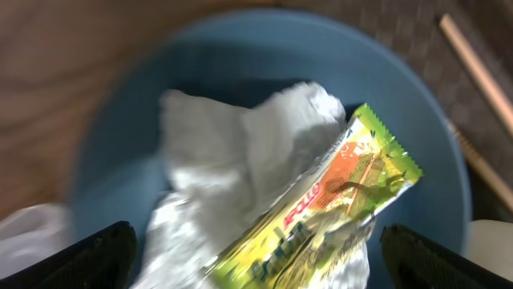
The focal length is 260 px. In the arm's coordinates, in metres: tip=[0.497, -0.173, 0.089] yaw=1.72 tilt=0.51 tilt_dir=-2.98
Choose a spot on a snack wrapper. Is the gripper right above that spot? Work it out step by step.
Snack wrapper: at (287, 254)
Where the gripper would land: (257, 213)
Gap right in the image ≈ 0.016 m
Gap up in the image ≈ -0.022 m
Image right, in the arm's axes = (cos(yaw), sin(yaw)) = (cos(1.72), sin(1.72)) = (-0.149, 0.989)
Image up, in the arm's axes = (-sin(yaw), cos(yaw)) = (-0.989, -0.149)
Move = gap right * image right + gap up * image up = 0.016 * (-0.149, 0.989) + (-0.022) * (-0.989, -0.149) = (0.019, 0.019) m
New position = tip + move = (0.497, -0.173) + (0.019, 0.019) = (0.516, -0.154) m
Length of the move = sqrt(0.019^2 + 0.019^2) = 0.027 m
Lined up (within 0.02 m)? 0.027 >= 0.02, so no
